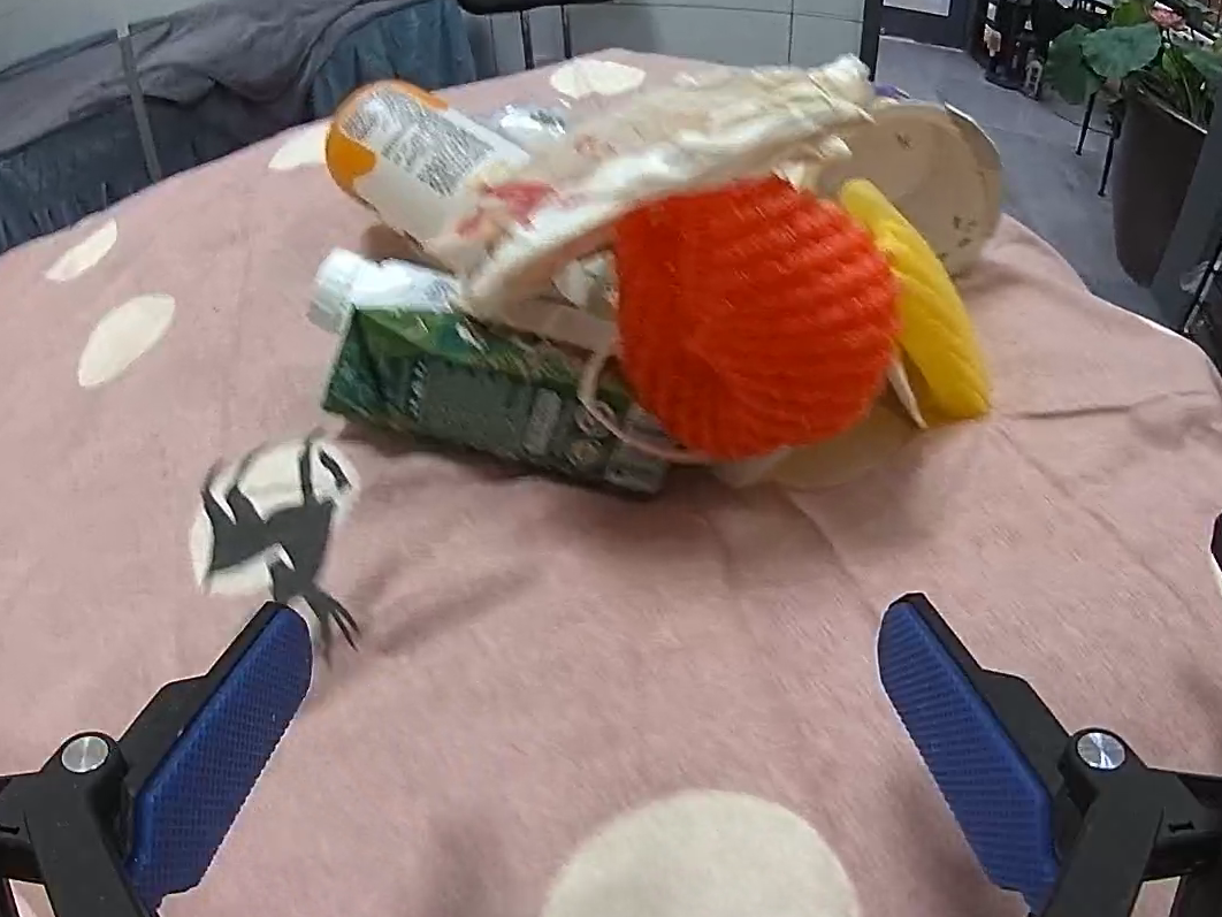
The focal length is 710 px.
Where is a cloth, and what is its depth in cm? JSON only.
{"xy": [604, 840], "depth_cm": 13.3}
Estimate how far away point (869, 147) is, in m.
0.249
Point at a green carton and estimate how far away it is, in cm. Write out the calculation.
Position in the image: (451, 377)
Edges: (491, 453), (524, 335)
Size in pixels = sqrt((524 - 491)^2 + (453 - 335)^2) = 123 px
True size: about 4.1 cm
Distance = focal length * true size / size in pixels = 710 * 4.1 / 123 = 23.7 cm
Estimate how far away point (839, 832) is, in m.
0.127
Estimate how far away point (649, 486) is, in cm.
23.6
